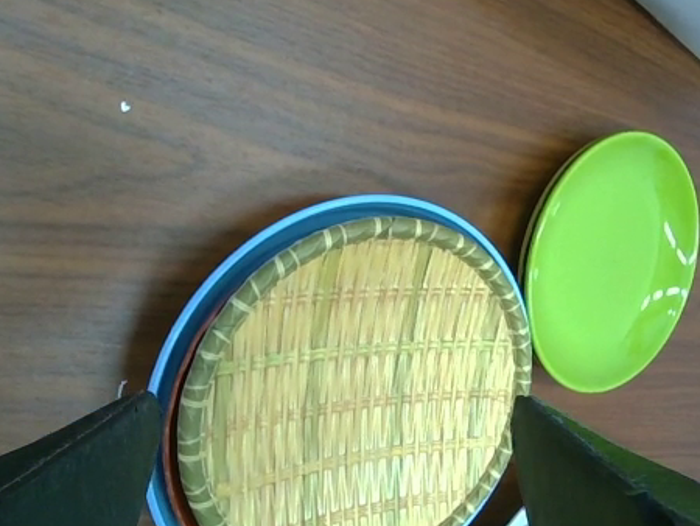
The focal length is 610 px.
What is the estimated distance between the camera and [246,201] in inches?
10.14

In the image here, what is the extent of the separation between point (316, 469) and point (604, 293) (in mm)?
207

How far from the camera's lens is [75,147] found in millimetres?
225

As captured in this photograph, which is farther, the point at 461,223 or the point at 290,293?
the point at 461,223

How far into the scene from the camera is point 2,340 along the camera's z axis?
22.2cm

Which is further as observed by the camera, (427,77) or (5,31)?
(427,77)

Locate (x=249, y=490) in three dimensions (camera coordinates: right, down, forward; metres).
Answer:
(-0.043, 0.097, 0.253)

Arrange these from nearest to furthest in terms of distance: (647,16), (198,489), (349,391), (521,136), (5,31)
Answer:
(5,31) → (198,489) → (349,391) → (521,136) → (647,16)

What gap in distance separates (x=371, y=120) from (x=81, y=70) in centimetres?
12.0

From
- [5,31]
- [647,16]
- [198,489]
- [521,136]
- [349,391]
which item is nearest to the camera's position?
[5,31]

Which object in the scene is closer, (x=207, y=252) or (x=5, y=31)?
(x=5, y=31)

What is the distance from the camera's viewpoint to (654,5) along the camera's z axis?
13.04 inches

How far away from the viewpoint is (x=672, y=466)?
1.480 feet

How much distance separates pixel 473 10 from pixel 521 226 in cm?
11.3

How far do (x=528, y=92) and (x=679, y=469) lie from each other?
0.331 m

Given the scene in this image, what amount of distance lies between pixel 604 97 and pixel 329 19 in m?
0.175

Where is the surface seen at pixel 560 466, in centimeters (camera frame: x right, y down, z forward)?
(3.9, 3.7, 10.8)

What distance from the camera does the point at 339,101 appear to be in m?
0.270

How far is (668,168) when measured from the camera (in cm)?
35.4

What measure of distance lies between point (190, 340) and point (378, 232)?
86mm

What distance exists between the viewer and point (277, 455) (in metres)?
0.260

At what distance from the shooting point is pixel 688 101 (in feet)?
1.255

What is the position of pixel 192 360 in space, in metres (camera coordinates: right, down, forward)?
(-0.060, 0.037, 0.229)
